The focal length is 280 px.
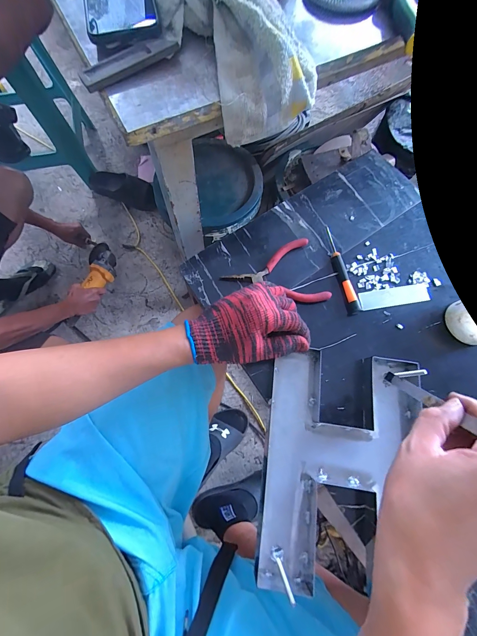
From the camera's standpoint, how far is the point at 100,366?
305 millimetres

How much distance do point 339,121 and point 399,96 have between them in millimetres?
290

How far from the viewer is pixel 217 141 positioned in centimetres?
79.5

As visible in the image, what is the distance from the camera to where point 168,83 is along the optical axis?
284 millimetres

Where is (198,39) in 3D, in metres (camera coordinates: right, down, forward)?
(-0.047, -0.326, 0.305)

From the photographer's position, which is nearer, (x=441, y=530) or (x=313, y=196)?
(x=441, y=530)

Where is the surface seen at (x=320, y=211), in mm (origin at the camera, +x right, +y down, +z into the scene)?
(132, -176, 456)

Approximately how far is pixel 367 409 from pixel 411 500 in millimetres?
163

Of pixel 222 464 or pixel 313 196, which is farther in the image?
pixel 222 464

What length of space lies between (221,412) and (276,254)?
0.635 m

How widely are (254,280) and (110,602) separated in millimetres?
382

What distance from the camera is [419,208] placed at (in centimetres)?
46.7

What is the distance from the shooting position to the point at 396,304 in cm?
42.0

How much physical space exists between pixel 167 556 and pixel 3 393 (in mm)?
281

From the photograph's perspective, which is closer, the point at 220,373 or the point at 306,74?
the point at 306,74

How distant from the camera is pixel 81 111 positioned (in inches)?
45.35

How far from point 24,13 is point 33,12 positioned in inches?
1.55

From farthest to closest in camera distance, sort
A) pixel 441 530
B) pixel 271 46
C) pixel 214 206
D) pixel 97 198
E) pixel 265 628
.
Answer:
pixel 97 198 → pixel 214 206 → pixel 265 628 → pixel 271 46 → pixel 441 530

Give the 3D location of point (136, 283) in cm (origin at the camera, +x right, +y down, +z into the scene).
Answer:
(-37.9, -13.2, 102.5)

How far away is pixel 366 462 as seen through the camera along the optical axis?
0.366m

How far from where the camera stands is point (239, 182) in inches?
31.45

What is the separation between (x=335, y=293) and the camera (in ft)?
1.386

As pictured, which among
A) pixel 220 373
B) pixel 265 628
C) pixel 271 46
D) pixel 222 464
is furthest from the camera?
pixel 222 464
